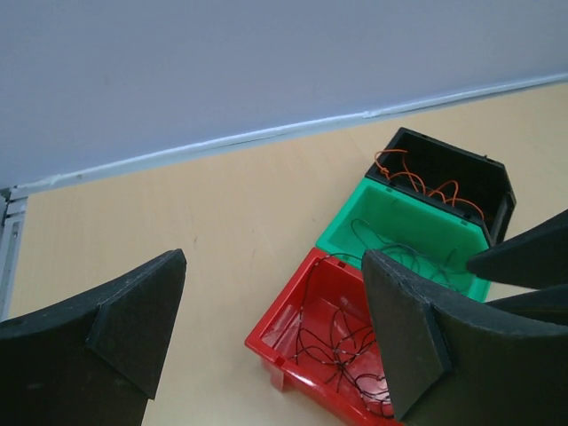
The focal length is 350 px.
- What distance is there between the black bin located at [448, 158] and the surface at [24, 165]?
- 604mm.
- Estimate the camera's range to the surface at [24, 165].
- 507mm.
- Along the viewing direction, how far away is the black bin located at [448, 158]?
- 460mm.
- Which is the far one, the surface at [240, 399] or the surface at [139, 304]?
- The surface at [240, 399].
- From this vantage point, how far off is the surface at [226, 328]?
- 380mm.
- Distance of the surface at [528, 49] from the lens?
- 658mm.
